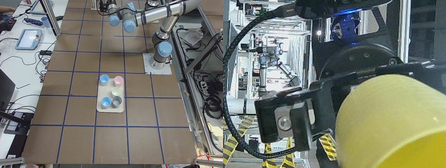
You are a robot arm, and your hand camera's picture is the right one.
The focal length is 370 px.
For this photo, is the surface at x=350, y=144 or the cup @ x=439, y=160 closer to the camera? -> the surface at x=350, y=144
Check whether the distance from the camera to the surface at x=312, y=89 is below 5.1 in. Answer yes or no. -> no
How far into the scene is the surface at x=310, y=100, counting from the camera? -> ~9 in
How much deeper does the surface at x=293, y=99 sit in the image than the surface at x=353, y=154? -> ~3 in
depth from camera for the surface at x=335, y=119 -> ~9 in
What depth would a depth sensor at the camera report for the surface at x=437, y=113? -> ~6 in
